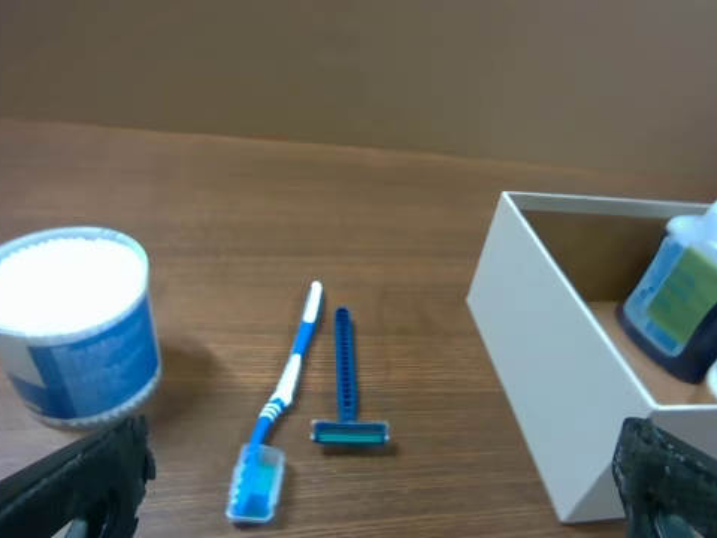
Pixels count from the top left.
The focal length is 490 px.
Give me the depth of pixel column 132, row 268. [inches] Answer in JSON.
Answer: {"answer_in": 10.5}
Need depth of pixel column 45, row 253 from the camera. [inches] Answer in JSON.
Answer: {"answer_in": 10.6}
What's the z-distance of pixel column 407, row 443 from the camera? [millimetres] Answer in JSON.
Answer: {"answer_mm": 288}
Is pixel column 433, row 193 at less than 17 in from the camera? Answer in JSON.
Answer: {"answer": false}
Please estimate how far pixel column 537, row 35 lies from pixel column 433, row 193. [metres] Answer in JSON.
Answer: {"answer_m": 0.226}
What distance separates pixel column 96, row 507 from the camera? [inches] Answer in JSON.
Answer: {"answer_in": 3.3}
